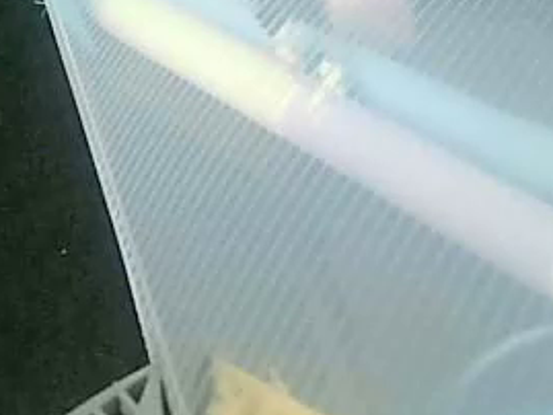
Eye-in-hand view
The 3D distance between the point at (42,342) and the point at (48,379) comes to 12 mm.
The 3D distance between the point at (27,157) and the point at (11,11) comes to 49 mm.
The 3D distance between the point at (531,142) and the point at (35,403) comes to 179 mm.
Between the point at (27,157) and the point at (531,142), the object deeper in the scene is the point at (27,157).
Measured from the camera, the point at (11,11) is 314 mm away.
Looking through the camera, the point at (42,342) is about 298 mm away.
